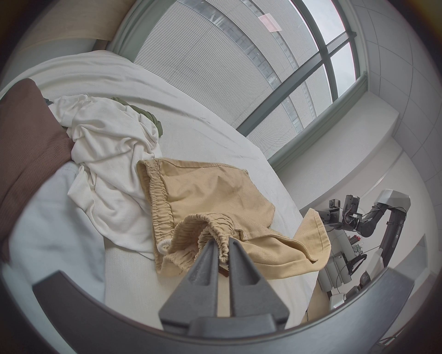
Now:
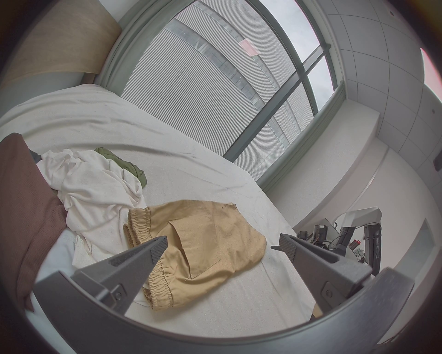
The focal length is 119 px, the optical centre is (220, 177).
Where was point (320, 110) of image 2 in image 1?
[339, 97]
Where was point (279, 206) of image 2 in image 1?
[287, 187]
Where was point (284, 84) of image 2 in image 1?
[303, 64]
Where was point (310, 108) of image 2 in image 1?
[329, 93]
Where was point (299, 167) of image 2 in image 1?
[312, 151]
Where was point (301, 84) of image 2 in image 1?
[323, 65]
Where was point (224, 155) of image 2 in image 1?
[236, 129]
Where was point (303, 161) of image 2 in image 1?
[316, 145]
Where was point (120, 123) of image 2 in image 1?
[135, 83]
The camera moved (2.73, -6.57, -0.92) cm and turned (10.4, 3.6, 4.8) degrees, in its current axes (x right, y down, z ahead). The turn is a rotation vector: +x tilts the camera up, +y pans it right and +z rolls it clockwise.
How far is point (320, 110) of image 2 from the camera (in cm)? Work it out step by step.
Match in image 1: (339, 97)
Lens distortion: too large to triangulate
Depth by eye: about 144.0 cm
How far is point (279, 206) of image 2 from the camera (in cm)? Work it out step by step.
Match in image 1: (287, 187)
Lens distortion: too large to triangulate
Depth by eye: about 188.5 cm
